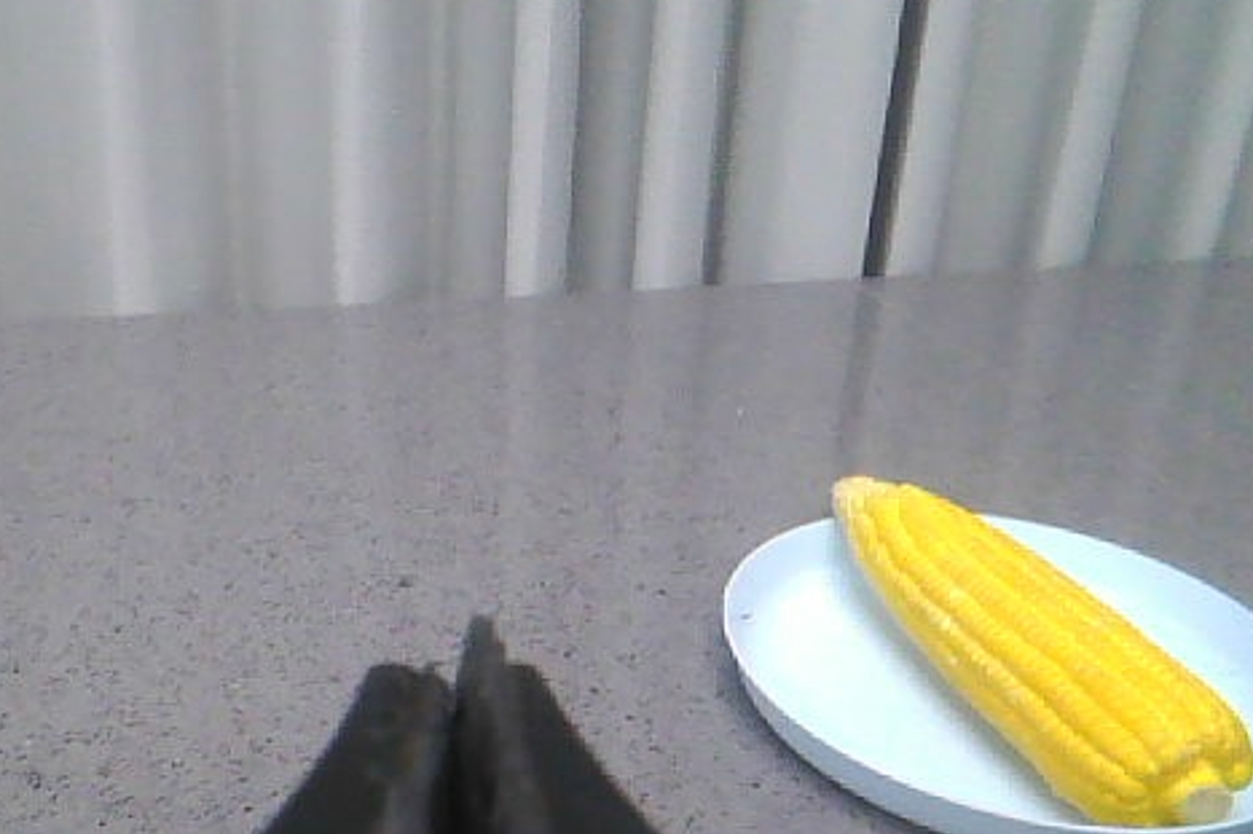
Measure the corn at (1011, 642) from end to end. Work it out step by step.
Physical size ≈ 16.8 cm
Endpoints: (833, 498), (1225, 814)
Size in pixels = √((1225 − 833)² + (814 − 498)²) = 504 px
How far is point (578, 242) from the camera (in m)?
0.84
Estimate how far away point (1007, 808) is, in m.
0.38
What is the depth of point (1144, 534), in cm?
54.2
